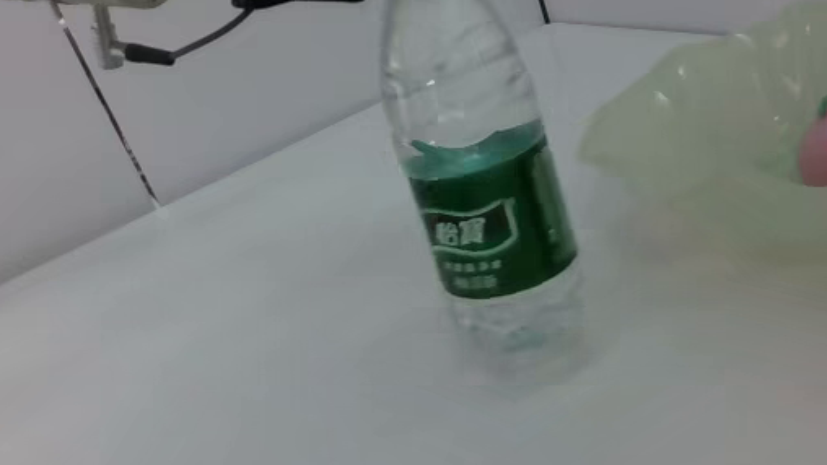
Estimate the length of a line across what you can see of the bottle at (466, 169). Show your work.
True size ≈ 5.7 cm
Endpoints: (410, 185), (547, 148)
Size in pixels = √((547 - 410)² + (185 - 148)²) = 142 px
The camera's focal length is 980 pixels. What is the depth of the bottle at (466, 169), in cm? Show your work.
Distance = focal length · true size / size in pixels = 980 · 5.7 / 142 = 39.3 cm
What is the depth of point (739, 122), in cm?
53.6
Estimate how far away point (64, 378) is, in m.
0.598
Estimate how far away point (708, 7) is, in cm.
73.6
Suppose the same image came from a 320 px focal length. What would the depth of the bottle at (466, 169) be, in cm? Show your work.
Distance = focal length · true size / size in pixels = 320 · 5.7 / 142 = 12.8 cm
